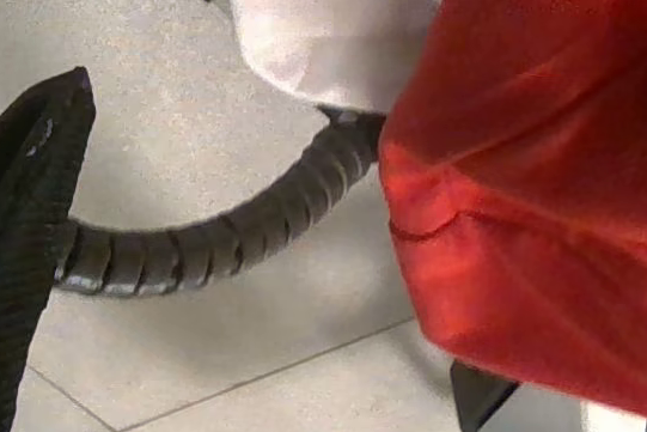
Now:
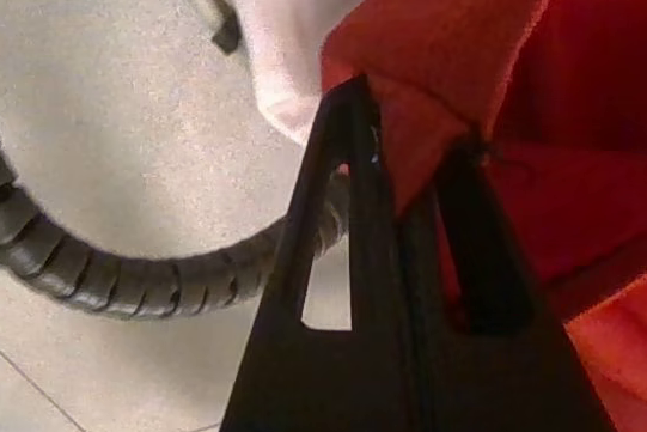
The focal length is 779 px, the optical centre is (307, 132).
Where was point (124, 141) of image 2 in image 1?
[101, 116]
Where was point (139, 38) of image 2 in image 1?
[105, 8]
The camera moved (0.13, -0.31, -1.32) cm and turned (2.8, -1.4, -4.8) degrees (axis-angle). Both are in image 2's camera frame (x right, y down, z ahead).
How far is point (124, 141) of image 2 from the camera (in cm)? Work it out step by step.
In image 1: (101, 116)
Lens distortion: small
Corrected for the turn = (101, 116) rotated by (-2.8, 1.4, 4.8) degrees = (122, 138)
Parallax in y = 138 - 141 = -3 px, too small to triangulate
Depth ≈ 58.4 cm
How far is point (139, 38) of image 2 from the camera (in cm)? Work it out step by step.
In image 1: (105, 8)
Lens distortion: small
Corrected for the turn = (105, 8) rotated by (-2.8, 1.4, 4.8) degrees = (136, 32)
Parallax in y = 32 - 38 = -6 px, too small to triangulate
Depth ≈ 53.6 cm
